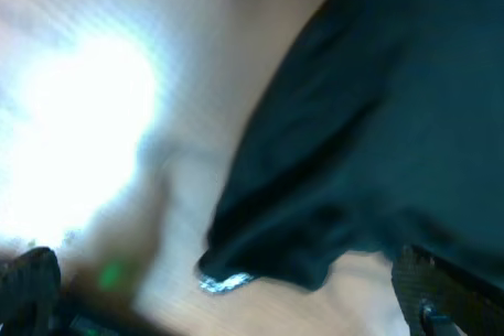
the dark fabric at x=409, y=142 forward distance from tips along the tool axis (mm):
175
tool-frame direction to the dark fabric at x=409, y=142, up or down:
down
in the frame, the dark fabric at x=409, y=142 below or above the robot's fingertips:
above
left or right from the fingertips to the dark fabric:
right
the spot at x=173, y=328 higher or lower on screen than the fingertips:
lower
